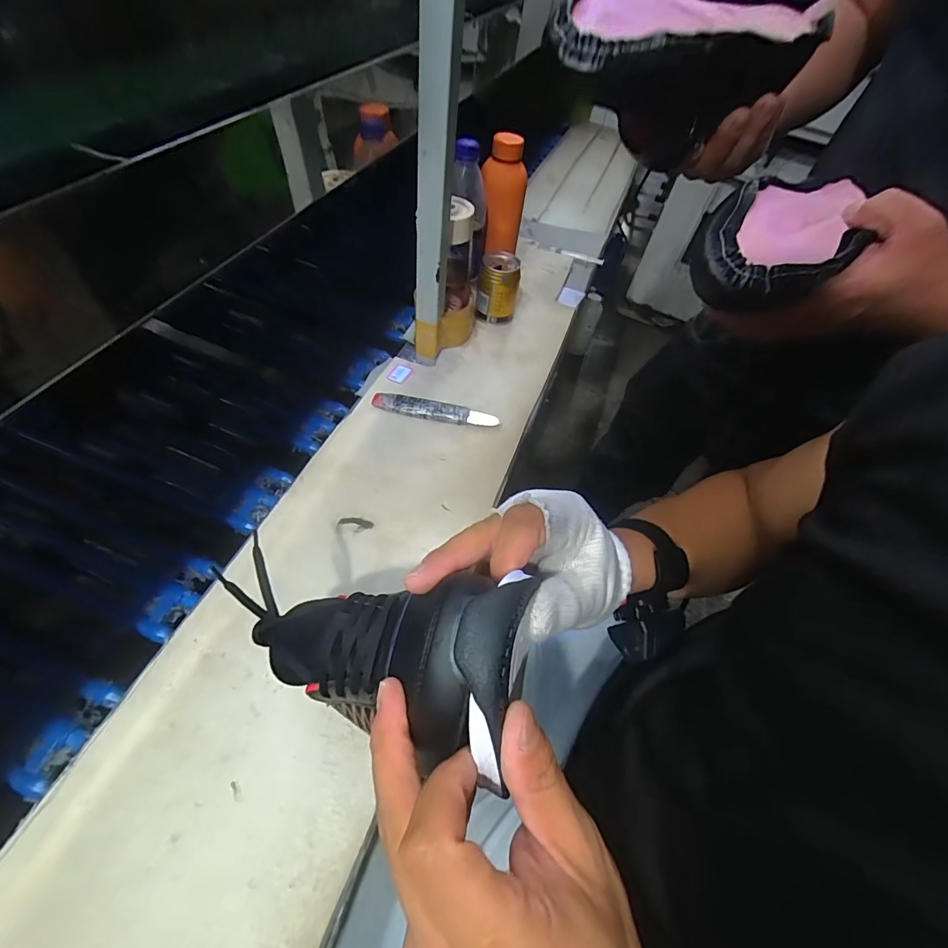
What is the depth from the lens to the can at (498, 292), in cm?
69.9
